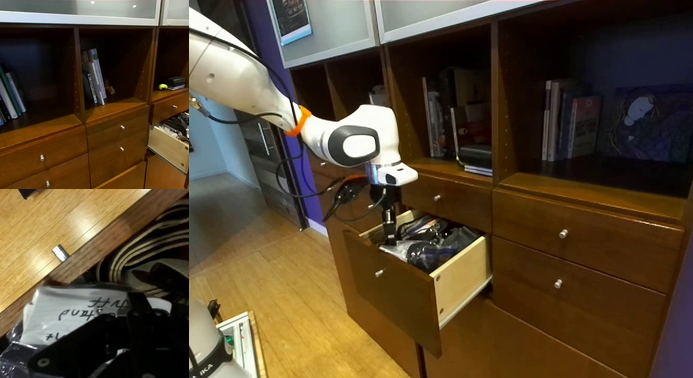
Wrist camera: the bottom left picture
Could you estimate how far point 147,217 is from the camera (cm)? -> I'd say 13.1 cm.
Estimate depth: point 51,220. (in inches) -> About 44.0 in from the camera.
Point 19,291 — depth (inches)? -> That's 49.7 in.
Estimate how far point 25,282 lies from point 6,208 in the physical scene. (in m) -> ~0.445 m
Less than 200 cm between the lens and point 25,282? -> yes
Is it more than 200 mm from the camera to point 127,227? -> no
